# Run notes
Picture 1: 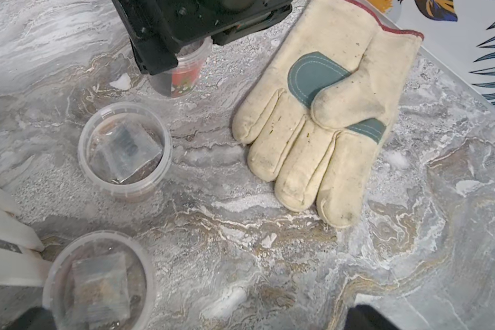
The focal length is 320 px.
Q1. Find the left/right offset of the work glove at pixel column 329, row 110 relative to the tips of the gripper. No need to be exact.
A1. Probably 5 inches to the right.

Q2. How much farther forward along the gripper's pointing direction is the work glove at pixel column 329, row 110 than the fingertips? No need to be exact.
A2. 9 inches from the fingertips.

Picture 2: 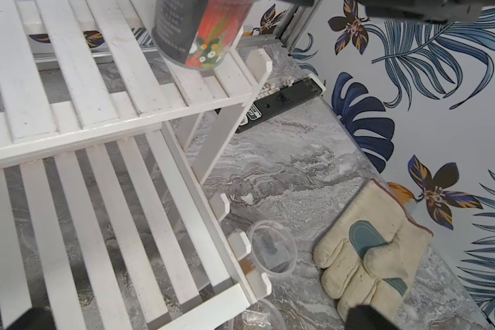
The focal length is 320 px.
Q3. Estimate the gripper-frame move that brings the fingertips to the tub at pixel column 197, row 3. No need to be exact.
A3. That's 0 inches to the left, 3 inches up and 5 inches forward.

